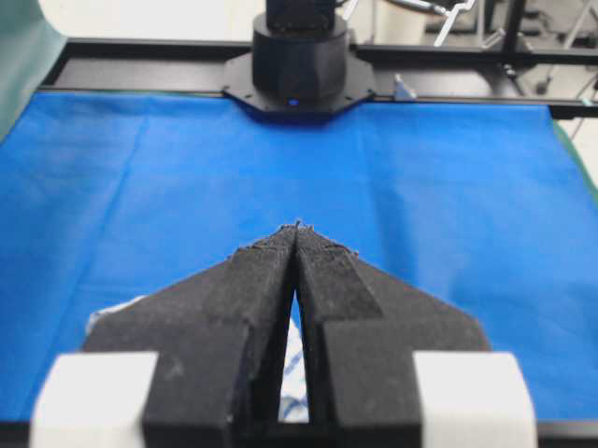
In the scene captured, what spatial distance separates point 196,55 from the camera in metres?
0.914

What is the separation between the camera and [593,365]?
8.7 centimetres

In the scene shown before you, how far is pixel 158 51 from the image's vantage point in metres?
0.916

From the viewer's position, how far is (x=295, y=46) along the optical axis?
2.367 ft

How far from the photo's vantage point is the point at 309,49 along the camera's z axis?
72.3 centimetres

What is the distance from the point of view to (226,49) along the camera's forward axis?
35.82 inches

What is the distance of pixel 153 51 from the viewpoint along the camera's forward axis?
91.6cm

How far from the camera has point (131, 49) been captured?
36.07 inches
